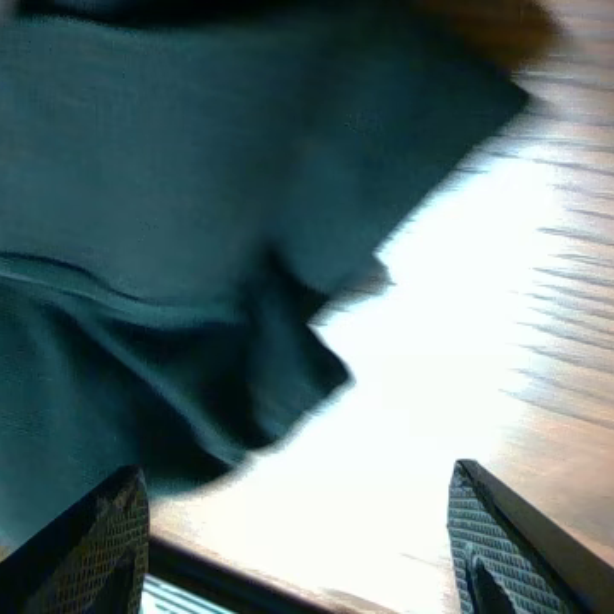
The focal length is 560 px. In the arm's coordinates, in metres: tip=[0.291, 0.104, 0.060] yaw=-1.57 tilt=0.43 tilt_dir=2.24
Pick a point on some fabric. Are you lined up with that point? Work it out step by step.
Fabric: at (123, 193)
Going straight down, the gripper lands at: (389, 268)
Gap right in the image ≈ -0.061 m
Gap up in the image ≈ 0.024 m
Image right, in the arm's axes = (cos(yaw), sin(yaw)) = (cos(-1.57), sin(-1.57)) = (0.001, -1.000)
Image up, in the arm's axes = (-sin(yaw), cos(yaw)) = (1.000, 0.001)
Move = gap right × image right + gap up × image up = -0.061 × (0.001, -1.000) + 0.024 × (1.000, 0.001) = (0.024, 0.061) m
New position = tip + move = (0.291, 0.104) + (0.024, 0.061) = (0.315, 0.165) m
Distance to move = √(0.024² + 0.061²) = 0.066 m
Lined up (within 0.02 m)? 0.066 ≥ 0.02, so no
